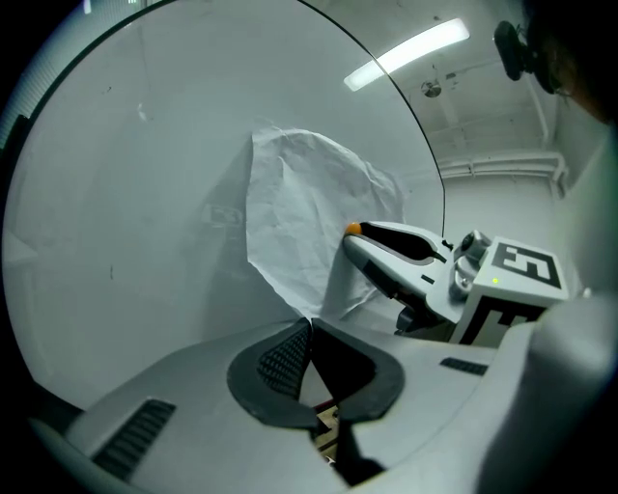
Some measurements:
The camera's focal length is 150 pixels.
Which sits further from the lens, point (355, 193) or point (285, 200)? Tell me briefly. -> Point (355, 193), I'd say.
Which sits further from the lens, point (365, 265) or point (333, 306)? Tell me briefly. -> Point (333, 306), I'd say.
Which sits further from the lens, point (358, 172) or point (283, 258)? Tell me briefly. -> Point (358, 172), I'd say.
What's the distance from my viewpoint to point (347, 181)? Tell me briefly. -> Around 164 millimeters.
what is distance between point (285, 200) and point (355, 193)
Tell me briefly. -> Straight line: 101 millimeters.
